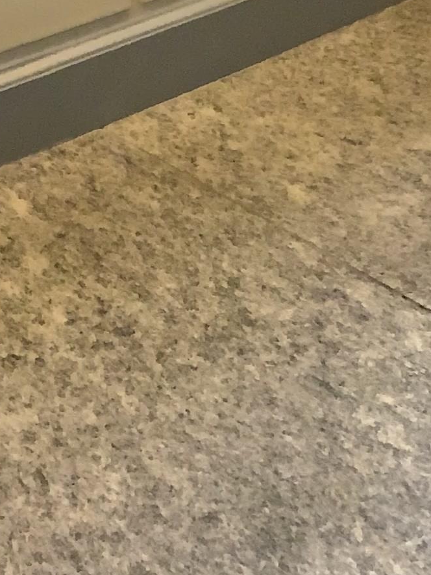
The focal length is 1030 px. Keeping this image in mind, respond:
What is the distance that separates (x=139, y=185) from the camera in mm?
3358

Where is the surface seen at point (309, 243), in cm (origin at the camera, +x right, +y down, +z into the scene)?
(28, -13, 305)

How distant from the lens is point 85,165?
3.47 m

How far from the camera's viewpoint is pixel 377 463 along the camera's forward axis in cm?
231

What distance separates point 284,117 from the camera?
12.2ft

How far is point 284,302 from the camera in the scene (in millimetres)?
2818

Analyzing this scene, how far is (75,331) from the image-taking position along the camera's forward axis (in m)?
2.75

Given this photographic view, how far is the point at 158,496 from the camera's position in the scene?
2.26 metres

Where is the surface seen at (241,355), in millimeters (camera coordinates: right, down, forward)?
(66, 175, 2642)

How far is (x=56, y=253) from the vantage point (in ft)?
10.0

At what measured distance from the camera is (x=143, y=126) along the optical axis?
12.1ft
